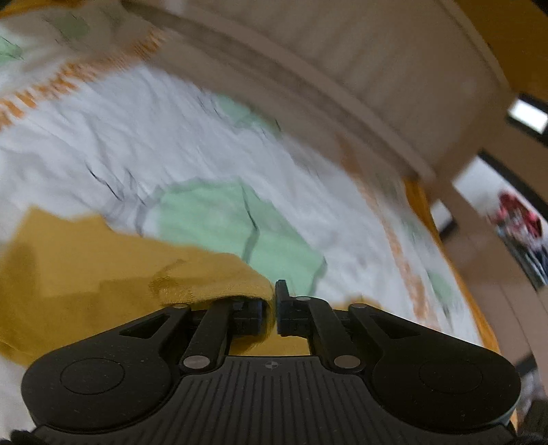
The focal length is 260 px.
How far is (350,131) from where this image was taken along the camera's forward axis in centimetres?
97.9

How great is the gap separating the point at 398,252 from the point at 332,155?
411mm

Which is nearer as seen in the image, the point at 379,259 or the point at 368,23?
the point at 379,259

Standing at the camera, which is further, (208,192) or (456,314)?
(456,314)

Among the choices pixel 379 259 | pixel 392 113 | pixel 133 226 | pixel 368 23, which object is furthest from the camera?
pixel 392 113

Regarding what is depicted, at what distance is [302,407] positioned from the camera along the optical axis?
45mm

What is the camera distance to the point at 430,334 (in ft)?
0.217

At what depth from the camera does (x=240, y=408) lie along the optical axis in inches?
1.77

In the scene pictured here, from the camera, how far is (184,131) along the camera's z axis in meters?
0.412

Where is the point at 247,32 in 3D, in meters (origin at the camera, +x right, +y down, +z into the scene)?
(-0.083, -0.700, 0.705)

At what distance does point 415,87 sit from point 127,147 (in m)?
1.118

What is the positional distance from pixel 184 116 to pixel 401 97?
3.016ft

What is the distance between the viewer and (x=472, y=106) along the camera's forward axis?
879 millimetres

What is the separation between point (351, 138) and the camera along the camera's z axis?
38.89 inches

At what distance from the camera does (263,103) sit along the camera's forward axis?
813 mm

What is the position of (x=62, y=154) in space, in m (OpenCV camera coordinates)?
(-0.242, -0.088, 0.212)

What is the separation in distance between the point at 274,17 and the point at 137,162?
0.789m

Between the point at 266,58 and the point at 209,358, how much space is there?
0.966m

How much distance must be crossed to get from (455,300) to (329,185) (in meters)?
0.507

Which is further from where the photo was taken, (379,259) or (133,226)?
(379,259)

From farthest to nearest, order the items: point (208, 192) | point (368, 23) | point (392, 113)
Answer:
point (392, 113) → point (368, 23) → point (208, 192)

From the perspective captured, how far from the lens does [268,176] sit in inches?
18.22

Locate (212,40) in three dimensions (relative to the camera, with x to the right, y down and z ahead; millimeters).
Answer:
(-206, -674, 707)
